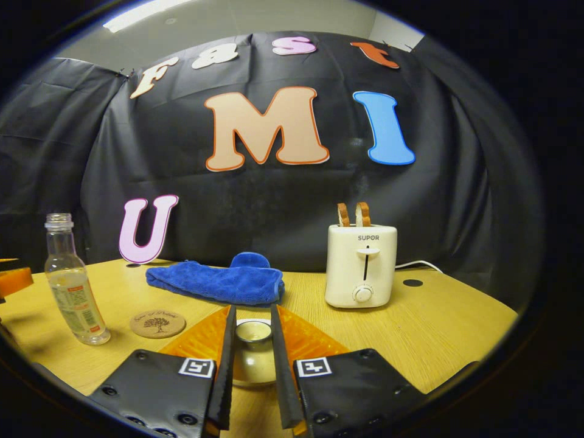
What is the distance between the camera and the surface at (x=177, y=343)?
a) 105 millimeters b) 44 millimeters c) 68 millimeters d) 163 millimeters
c)
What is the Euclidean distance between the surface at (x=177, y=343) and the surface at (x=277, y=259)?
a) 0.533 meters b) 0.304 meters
a)
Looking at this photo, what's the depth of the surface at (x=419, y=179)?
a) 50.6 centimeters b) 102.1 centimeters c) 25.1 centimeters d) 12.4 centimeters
a)
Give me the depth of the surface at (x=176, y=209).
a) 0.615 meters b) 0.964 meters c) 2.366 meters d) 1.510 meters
a)
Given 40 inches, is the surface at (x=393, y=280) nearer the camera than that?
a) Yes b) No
a)
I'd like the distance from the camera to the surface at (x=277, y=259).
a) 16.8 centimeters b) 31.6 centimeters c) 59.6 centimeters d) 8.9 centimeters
c)
